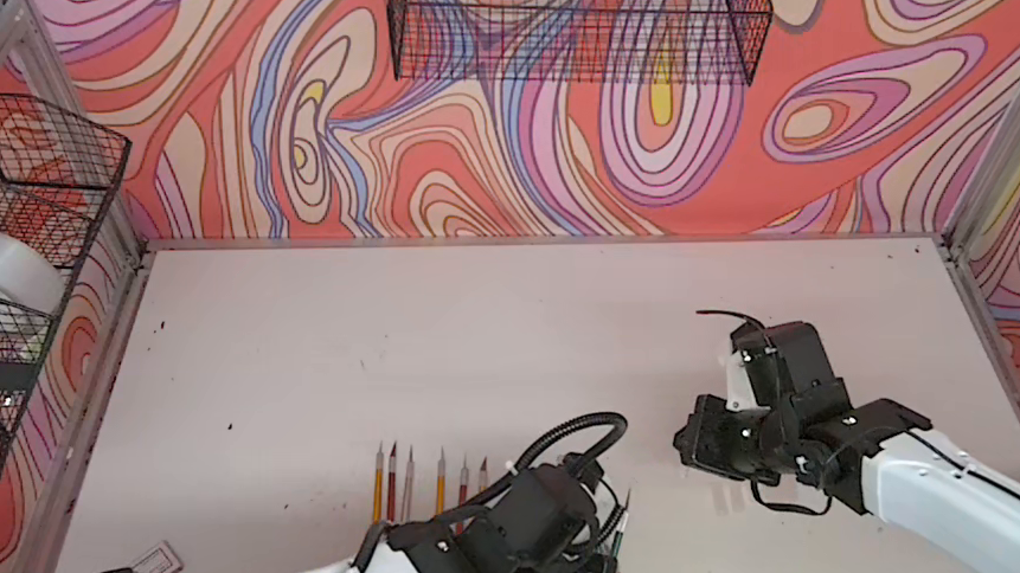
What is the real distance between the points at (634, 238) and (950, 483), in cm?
74.4
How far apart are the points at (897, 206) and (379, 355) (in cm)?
75.8
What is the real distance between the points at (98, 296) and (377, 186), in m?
0.41
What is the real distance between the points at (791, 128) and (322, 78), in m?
0.61
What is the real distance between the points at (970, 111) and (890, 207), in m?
0.17
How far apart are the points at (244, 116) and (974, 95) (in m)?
0.93
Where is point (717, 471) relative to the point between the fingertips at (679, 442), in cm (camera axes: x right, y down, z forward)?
1.6, 1.4, -9.8
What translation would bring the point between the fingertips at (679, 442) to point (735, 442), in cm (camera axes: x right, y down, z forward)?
2.5, -1.7, -12.6
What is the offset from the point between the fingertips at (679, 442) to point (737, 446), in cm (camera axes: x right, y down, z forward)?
2.6, -1.3, -12.8
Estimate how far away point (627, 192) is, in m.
1.21
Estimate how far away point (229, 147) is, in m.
1.14
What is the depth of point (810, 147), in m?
1.16
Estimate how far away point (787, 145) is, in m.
1.16
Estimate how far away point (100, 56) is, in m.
1.03
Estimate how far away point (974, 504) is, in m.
0.54
